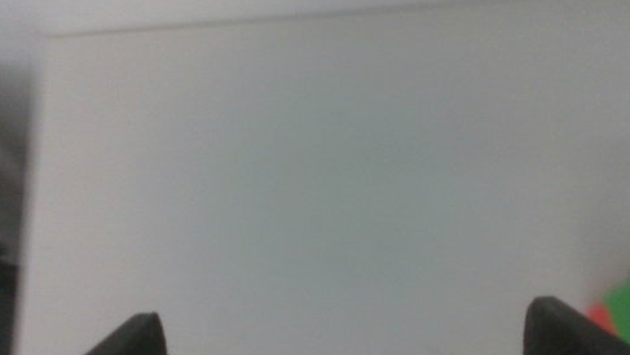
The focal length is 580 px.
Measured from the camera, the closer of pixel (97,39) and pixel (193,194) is pixel (193,194).
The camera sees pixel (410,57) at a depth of 576 millimeters.
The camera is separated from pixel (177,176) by 536 millimeters.
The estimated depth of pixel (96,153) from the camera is 554 millimeters.
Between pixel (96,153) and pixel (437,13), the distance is 359 millimeters.
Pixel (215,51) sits 599 millimeters from the camera.
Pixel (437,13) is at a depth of 597 millimeters.
